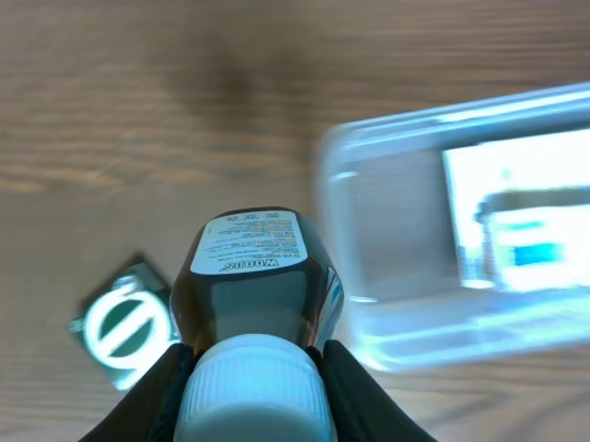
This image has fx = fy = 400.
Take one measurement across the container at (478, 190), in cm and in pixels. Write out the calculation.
True size ≈ 19.7 cm
Edges: (471, 104), (510, 352)
Apparent size = √((510 − 471)² + (352 − 104)²) = 251 px
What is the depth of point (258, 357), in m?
0.07
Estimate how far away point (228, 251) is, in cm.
10.6
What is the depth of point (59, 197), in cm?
30.9
